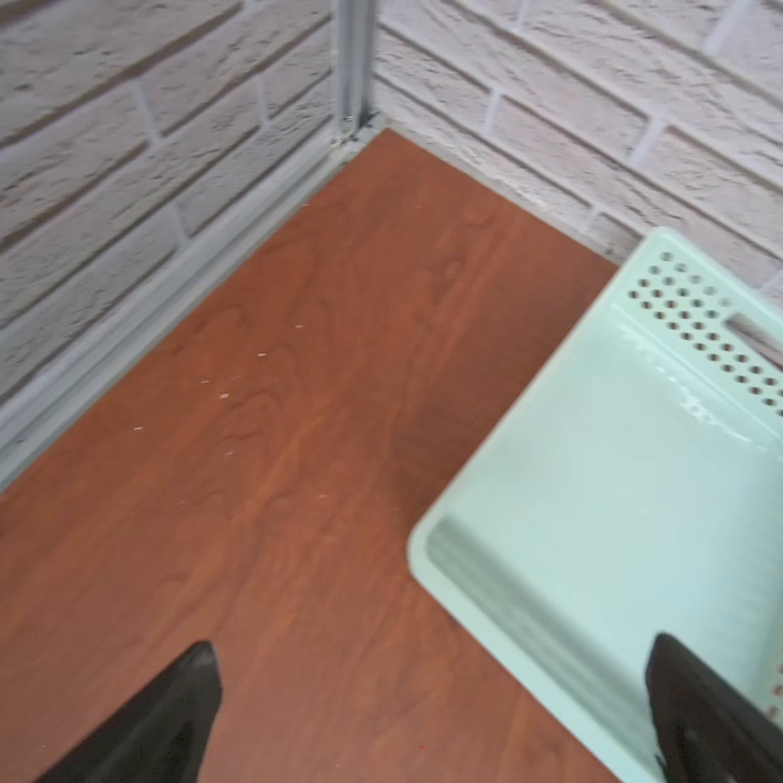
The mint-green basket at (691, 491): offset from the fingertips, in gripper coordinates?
21.0 centimetres to the right / 13.8 centimetres down / 22.9 centimetres forward
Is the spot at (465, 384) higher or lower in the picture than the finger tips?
higher
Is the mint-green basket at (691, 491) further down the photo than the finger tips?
no
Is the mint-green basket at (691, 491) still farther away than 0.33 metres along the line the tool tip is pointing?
no
